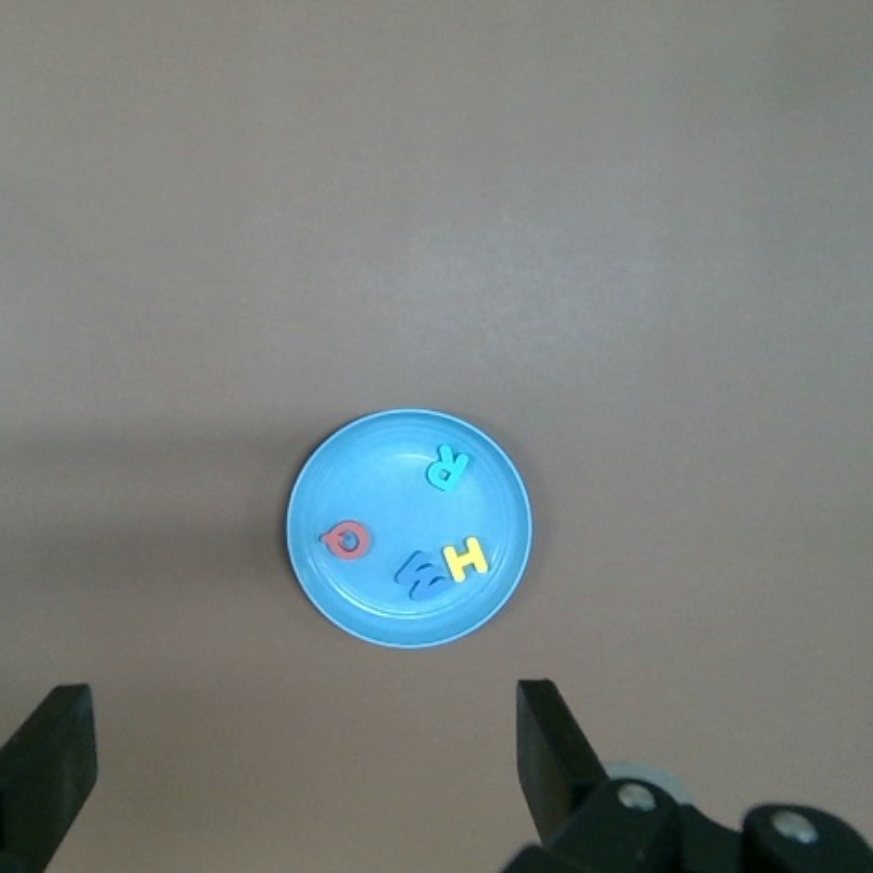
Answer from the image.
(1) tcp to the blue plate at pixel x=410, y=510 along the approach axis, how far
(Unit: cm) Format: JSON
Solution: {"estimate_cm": 42.9}
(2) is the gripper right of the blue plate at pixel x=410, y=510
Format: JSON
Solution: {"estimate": false}
